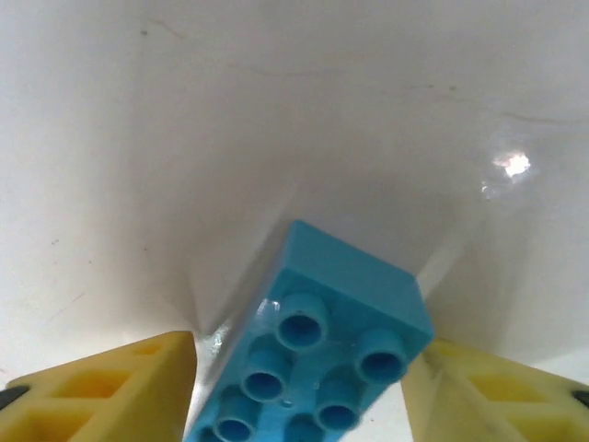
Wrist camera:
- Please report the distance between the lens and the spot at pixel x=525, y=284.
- about 7.8cm
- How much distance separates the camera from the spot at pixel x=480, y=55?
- about 6.0cm
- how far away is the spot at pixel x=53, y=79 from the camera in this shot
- about 7.0cm
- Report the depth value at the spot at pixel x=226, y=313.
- about 9.1cm
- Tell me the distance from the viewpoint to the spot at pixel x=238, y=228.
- about 8.0cm
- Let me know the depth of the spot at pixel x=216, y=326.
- about 9.3cm
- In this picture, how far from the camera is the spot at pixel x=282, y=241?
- about 8.0cm
